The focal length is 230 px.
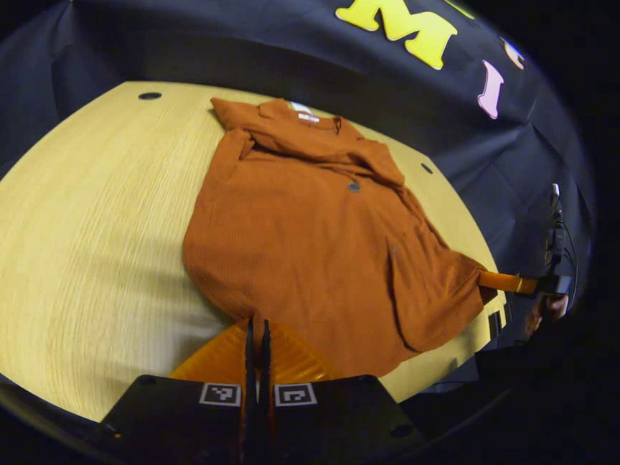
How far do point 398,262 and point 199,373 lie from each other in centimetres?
29.9

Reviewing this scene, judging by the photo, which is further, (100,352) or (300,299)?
(300,299)

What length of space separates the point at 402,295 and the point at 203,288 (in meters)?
0.246

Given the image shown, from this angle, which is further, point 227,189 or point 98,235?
point 227,189

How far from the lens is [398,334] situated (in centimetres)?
24.5

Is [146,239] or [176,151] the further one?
[176,151]

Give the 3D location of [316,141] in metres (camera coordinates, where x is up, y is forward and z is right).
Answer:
(0.187, 0.388, 0.019)

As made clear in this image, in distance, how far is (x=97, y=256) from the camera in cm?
15.1

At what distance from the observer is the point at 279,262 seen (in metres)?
0.236

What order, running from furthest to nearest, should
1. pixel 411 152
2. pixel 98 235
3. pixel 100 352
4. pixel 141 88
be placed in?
1. pixel 411 152
2. pixel 141 88
3. pixel 98 235
4. pixel 100 352

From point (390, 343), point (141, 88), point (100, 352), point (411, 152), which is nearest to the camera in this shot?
point (100, 352)

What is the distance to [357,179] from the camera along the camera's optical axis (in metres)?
0.406

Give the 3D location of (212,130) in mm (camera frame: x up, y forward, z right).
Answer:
(203, 336, -162)

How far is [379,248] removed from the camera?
1.045ft

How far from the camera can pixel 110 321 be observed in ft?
0.411

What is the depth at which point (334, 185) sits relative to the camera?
36.4 cm

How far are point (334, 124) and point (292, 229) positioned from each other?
41.4cm

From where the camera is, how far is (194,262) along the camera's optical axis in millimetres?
191

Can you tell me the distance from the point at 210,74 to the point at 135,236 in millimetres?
521

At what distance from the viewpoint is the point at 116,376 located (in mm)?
99

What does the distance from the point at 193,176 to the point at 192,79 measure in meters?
0.419

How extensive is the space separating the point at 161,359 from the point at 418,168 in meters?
0.805

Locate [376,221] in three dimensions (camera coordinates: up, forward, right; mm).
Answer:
(19, 348, 104)
